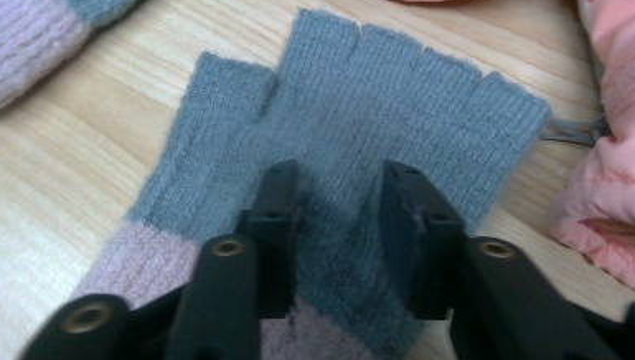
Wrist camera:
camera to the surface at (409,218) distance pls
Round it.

Roughly 7 cm from the viewpoint.

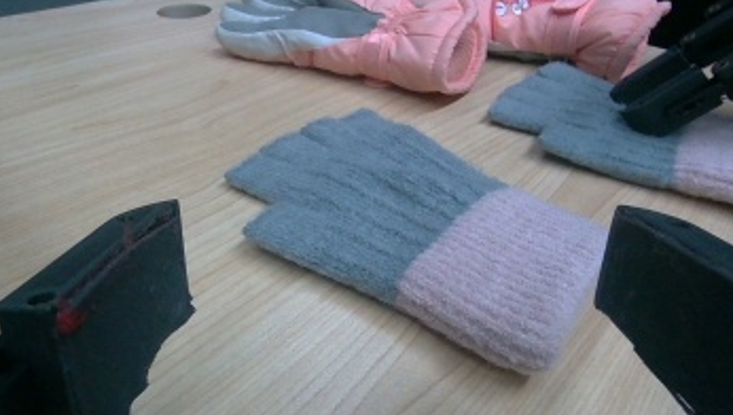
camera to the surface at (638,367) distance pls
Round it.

Roughly 15 cm from the viewpoint.

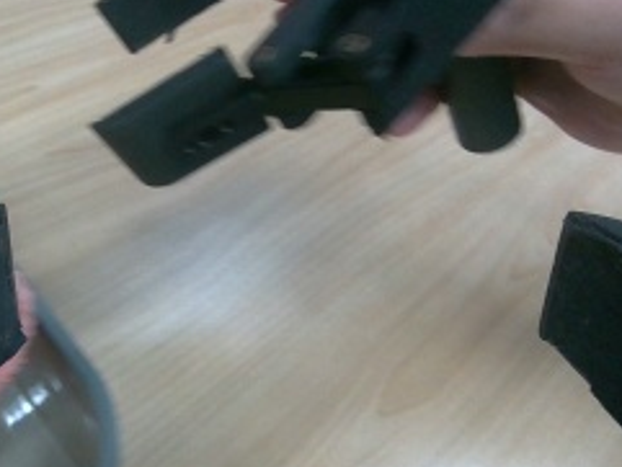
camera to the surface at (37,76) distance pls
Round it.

Roughly 34 cm from the viewpoint.

